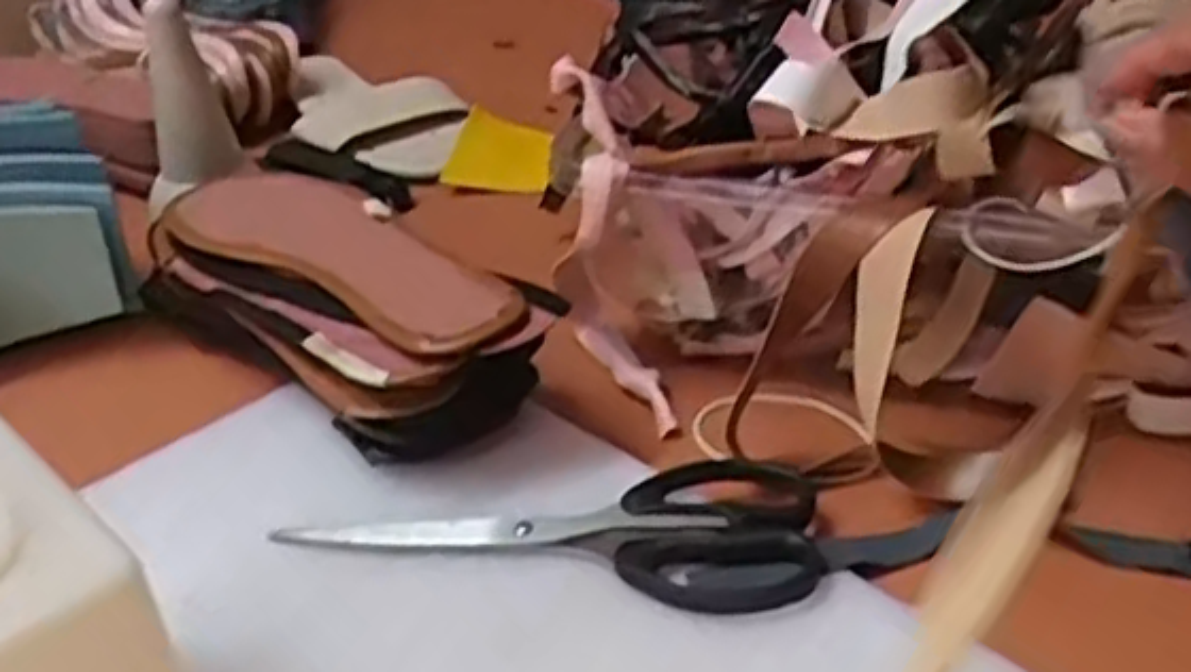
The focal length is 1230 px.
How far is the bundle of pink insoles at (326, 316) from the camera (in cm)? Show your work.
Opposite edges: (156, 218), (521, 407)
Physical size across the view ≈ 18.6 cm
Size in pixels = √((521 − 156)² + (407 − 218)²) = 411 px
Depth = focal length × physical size / size in pixels = 1230 × 18.6 / 411 = 55.7 cm
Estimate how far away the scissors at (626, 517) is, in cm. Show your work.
Opposite edges: (270, 533), (809, 537)
Physical size across the view ≈ 20.6 cm
Size in pixels = √((809 − 270)² + (537 − 533)²) = 539 px
Depth = focal length × physical size / size in pixels = 1230 × 20.6 / 539 = 47.0 cm
